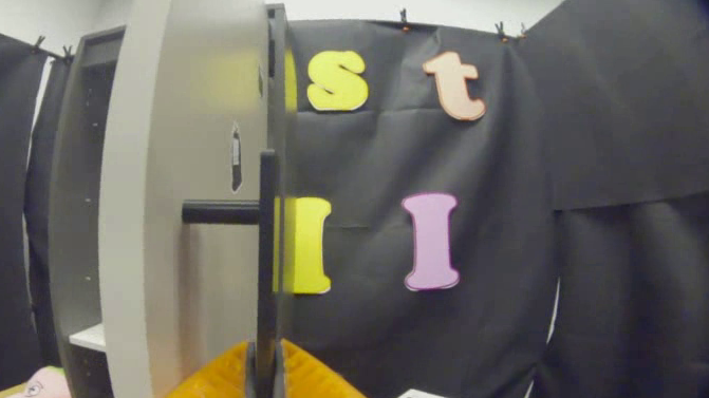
Query: Which of the spot at [316, 349] and the spot at [150, 207] is at the greater distance from the camera?
Result: The spot at [316, 349]
Query: Which one is closer up, the spot at [91, 211] or the spot at [50, 338]?
Result: The spot at [91, 211]
Query: Tell me how far into the scene the spot at [370, 73] sits, measured from the camera. Roughly is fine.
Result: 100 cm
Query: Can you tell how far the spot at [316, 213] is from the camera? Roughly is fine.
Result: 89 cm
Query: What is the distance between the spot at [143, 358] and the spot at [316, 349], measured point to point? Roughly is fine.
Result: 88 cm
Query: How far does the camera sit from the spot at [143, 358]? Roughly is fine.
Result: 6 cm
